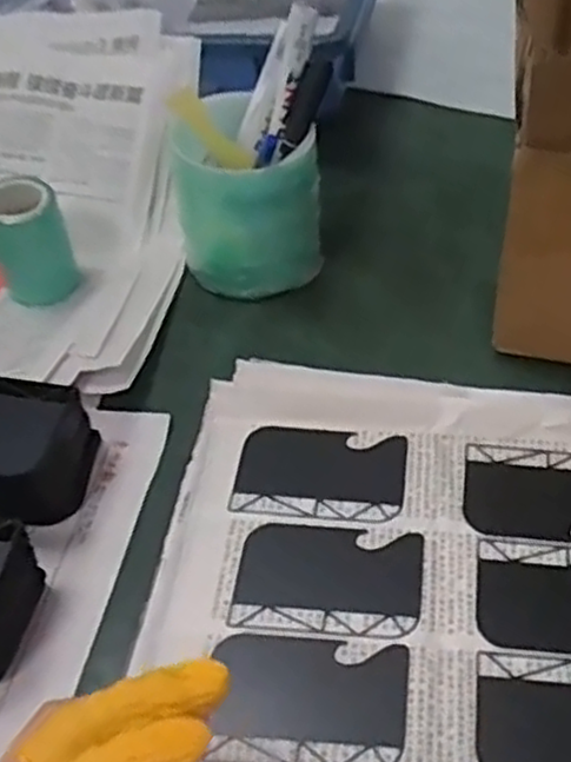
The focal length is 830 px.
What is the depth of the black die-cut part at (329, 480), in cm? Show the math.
Edges: (237, 468), (404, 481)
Real size ~ 8.6 cm
Apparent size = sqrt((404 - 237)**2 + (481 - 468)**2) = 168 px
Depth = focal length * real size / apparent size = 830 * 8.6 / 168 = 42.5 cm
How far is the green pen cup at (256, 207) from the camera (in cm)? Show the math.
Edges: (245, 92), (245, 299)
Real size ~ 12.1 cm
Apparent size = 299 - 92 = 207 px
Depth = focal length * real size / apparent size = 830 * 12.1 / 207 = 48.5 cm
